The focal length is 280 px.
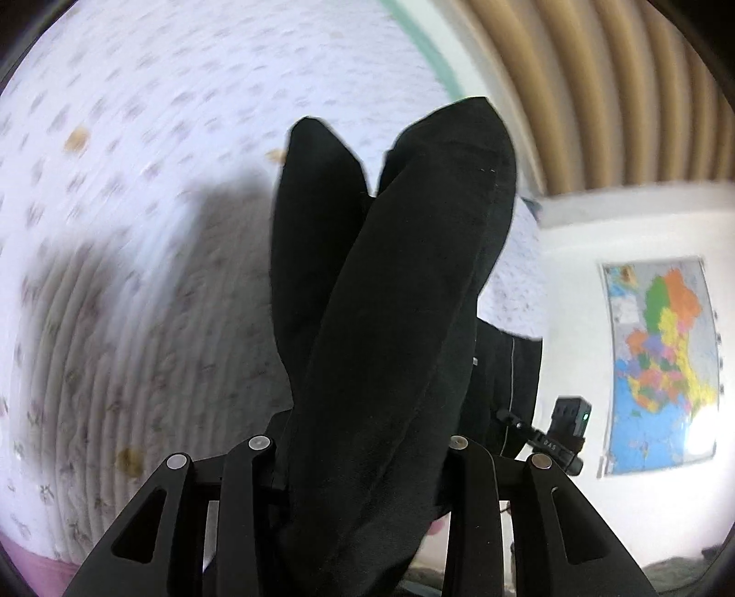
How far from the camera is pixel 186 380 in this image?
183mm

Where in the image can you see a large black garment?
[395,299]

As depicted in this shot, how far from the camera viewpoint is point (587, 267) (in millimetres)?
1030

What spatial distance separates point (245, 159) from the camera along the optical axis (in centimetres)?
24.0

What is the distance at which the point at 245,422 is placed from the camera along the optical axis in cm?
21.3

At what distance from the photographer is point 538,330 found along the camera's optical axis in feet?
2.960

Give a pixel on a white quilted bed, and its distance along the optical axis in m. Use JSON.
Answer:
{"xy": [138, 184], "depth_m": 0.158}

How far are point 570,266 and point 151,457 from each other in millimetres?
1508

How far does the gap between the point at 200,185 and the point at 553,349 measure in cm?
131.5

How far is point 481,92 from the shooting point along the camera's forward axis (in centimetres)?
71.0

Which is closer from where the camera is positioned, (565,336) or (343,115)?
(343,115)

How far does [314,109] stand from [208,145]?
18.0 cm

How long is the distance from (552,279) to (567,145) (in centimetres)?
62.2

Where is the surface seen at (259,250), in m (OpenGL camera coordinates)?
(-0.095, 0.056, -0.246)

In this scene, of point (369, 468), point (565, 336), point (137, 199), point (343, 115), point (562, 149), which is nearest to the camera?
point (369, 468)

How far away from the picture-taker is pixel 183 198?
190 mm

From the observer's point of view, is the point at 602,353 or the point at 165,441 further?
the point at 602,353

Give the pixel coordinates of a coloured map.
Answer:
[662, 368]

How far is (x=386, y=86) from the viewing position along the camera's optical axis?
451 mm

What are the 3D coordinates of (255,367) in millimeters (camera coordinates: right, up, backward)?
(-91, -48, -227)
